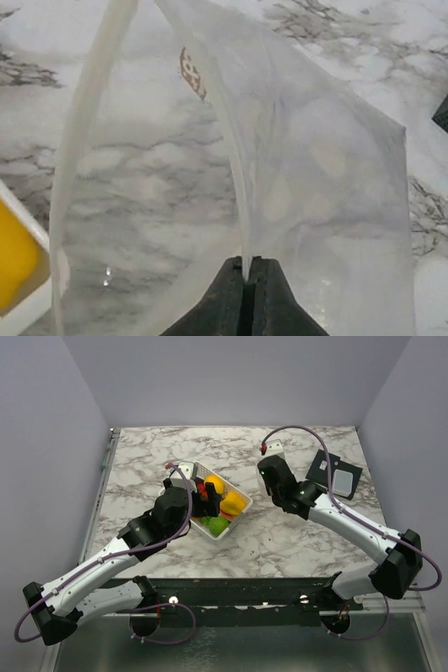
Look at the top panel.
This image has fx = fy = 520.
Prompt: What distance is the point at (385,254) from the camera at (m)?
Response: Approximately 0.357 m

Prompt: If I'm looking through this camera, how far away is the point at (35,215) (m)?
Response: Approximately 0.338 m

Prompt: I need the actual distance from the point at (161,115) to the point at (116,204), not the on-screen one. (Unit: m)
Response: Approximately 0.067 m

